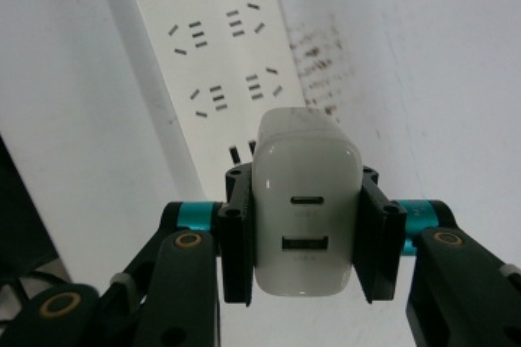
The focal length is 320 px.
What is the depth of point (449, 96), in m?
0.256
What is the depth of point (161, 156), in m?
0.246
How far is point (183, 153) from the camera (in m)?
0.247
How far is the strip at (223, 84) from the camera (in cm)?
21.7
